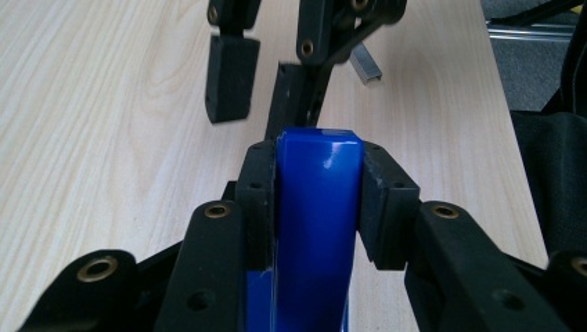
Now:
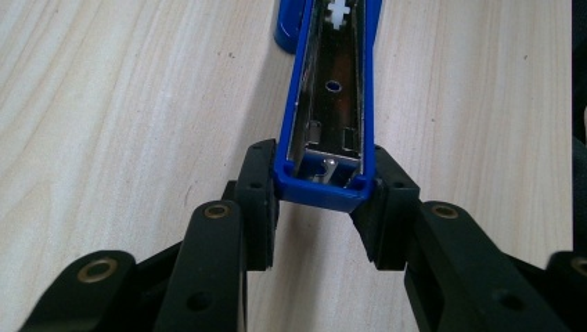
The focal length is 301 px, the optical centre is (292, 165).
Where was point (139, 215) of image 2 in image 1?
out of view
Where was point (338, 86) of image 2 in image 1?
moved
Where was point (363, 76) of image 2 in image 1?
moved
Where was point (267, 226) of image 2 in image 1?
on the gripper
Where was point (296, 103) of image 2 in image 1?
moved
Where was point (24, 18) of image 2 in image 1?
out of view
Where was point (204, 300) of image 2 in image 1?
on the gripper
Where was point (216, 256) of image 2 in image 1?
on the gripper
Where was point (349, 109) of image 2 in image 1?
moved
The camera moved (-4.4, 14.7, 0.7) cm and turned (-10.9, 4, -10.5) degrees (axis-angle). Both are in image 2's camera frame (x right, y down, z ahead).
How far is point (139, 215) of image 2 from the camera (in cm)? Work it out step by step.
In image 1: out of view, so can't triangulate
Depth ≈ 12.5 cm
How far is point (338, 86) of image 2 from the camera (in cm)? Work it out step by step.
In image 1: it moved, so can't triangulate
Depth ≈ 8.6 cm
